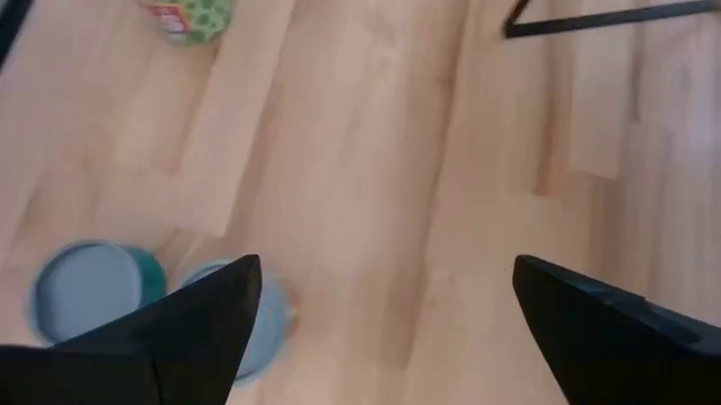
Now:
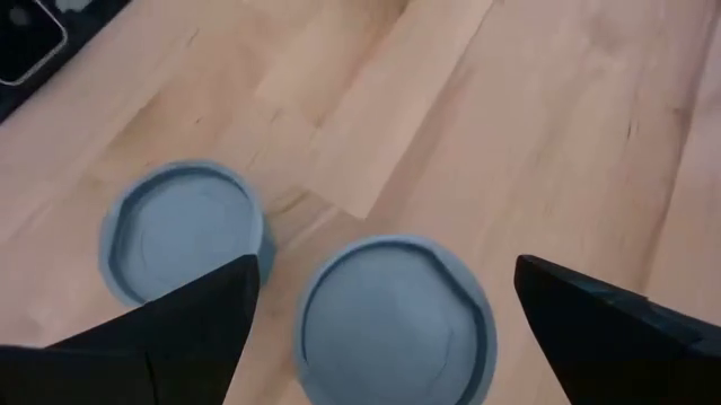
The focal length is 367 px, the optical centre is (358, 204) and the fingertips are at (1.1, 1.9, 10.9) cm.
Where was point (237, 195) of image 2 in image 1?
[116, 254]
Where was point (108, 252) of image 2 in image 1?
[36, 321]
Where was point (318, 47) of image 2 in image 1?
[155, 105]
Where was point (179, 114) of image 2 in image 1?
[62, 196]
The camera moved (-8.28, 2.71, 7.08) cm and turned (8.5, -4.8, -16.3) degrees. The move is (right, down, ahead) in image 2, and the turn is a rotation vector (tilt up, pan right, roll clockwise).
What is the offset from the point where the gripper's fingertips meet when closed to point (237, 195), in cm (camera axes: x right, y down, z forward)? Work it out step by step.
Same point in image 1: (116, 254)
Lens distortion: small
Without the rotation = (116, 254) rotated by (-8.5, 4.8, 16.3) degrees = (142, 242)
Parallax in x = 142 - 237 = -95 px
Pixels from centre = 142 - 358 = -216 px
Depth = (focal length * move right - pixels from centre * move ahead) / parallax = (367 * (-8.28) - (-216) * 7.08) / (-95) = (-3038.76 - (-1529.28)) / (-95) = -1509.48 / (-95) = 15.9 cm
Right of the camera = (x - centre x) * depth / focal length = (237 - 358) * 15.9 / 367 = -5.2 cm
Down from the camera = (y - centre y) * depth / focal length = (195 - 204) * 15.9 / 367 = -0.4 cm
Offset = (right, down, depth) - fingertips = (-5.2, -0.4, 15.9) - (1.1, 1.9, 10.9) = (-6.3, -2.3, 5.0) cm
Is that point where the fingertips would close? no
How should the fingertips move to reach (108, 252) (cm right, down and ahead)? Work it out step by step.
Same point in image 1: (36, 321)
Lens distortion: small
Without the rotation = (36, 321) rotated by (-8.5, 4.8, 16.3) degrees = (49, 282)
Parallax in x = 49 - 108 = -59 px
Pixels from centre = 49 - 358 = -309 px
Depth = (focal length * move right - pixels from centre * move ahead) / parallax = (367 * (-8.28) - (-309) * 7.08) / (-59) = (-3038.76 - (-2187.72)) / (-59) = -851.04 / (-59) = 14.4 cm
Right of the camera = (x - centre x) * depth / focal length = (108 - 358) * 14.4 / 367 = -9.8 cm
Down from the camera = (y - centre y) * depth / focal length = (252 - 204) * 14.4 / 367 = 1.9 cm
Offset = (right, down, depth) - fingertips = (-9.8, 1.9, 14.4) - (1.1, 1.9, 10.9) = (-10.9, 0.0, 3.5) cm
Is that point where the fingertips would close? no
